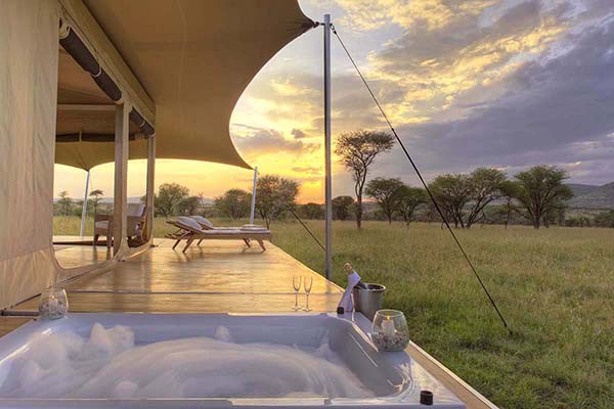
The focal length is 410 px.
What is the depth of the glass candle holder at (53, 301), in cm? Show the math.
Opposite edges: (53, 287), (53, 319)
Physical span ≈ 14.5 cm
Apparent span = 319 − 287 = 32 px
Distance from the camera = focal length × physical span ÷ apparent span = 410 × 14.5 ÷ 32 = 185.8 cm
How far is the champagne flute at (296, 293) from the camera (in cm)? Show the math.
Opposite edges: (297, 275), (297, 311)
Physical span ≈ 19.7 cm
Apparent span = 311 − 275 = 36 px
Distance from the camera = focal length × physical span ÷ apparent span = 410 × 19.7 ÷ 36 = 224.4 cm
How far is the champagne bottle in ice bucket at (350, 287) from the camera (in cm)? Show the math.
Opposite edges: (352, 265), (344, 312)
Physical span ≈ 24.5 cm
Apparent span = √((352 − 344)² + (312 − 265)²) = 48 px
Distance from the camera = focal length × physical span ÷ apparent span = 410 × 24.5 ÷ 48 = 209.3 cm
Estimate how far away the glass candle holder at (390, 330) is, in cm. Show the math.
Opposite edges: (390, 308), (390, 351)
Physical span ≈ 15.9 cm
Apparent span = 351 − 308 = 43 px
Distance from the camera = focal length × physical span ÷ apparent span = 410 × 15.9 ÷ 43 = 151.6 cm
